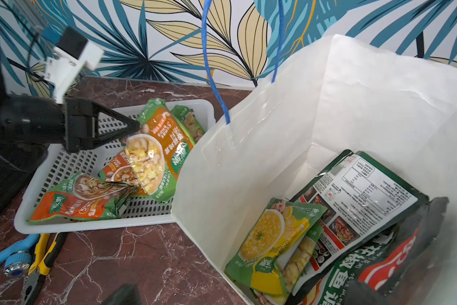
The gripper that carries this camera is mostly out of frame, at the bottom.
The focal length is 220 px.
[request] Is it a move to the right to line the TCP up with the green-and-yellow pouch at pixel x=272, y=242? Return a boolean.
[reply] true
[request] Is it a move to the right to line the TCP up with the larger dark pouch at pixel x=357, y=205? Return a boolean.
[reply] true
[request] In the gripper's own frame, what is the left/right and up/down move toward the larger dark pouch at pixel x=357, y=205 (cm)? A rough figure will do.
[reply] 16 cm right, then 10 cm down
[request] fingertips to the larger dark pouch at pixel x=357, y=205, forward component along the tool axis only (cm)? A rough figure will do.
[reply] 20 cm
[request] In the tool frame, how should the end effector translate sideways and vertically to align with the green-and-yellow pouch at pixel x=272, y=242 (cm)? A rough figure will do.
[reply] 5 cm right, then 18 cm down
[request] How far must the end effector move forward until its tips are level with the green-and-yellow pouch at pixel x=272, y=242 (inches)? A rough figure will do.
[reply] 8 in
